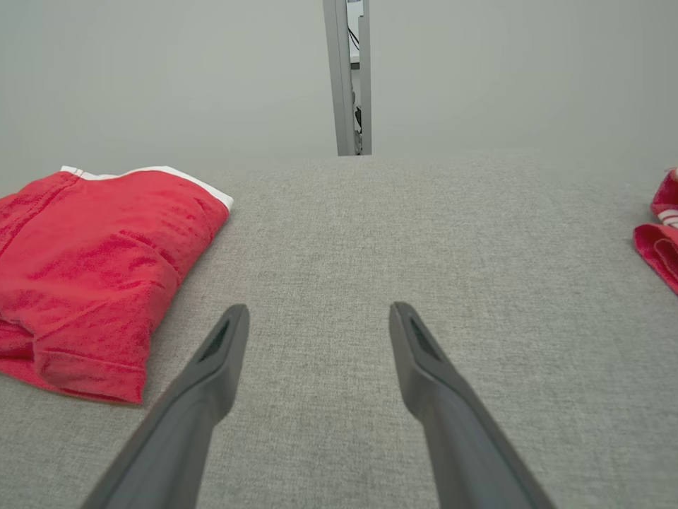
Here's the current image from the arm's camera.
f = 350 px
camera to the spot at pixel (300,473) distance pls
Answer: about 0.129 m
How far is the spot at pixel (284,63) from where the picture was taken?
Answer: about 0.614 m
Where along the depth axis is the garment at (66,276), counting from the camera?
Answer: about 0.168 m
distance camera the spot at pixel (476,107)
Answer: about 0.636 m
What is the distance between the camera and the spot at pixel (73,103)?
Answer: about 0.672 m
